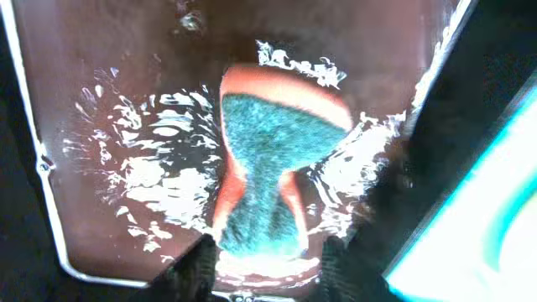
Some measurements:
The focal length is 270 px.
For the TCP to aim directly at the sponge seen at [268, 159], the required in-plane correction is 1 mm to the right and 25 mm up.
The gripper's remaining advance to be level with the sponge seen at [268, 159] is 19 mm.
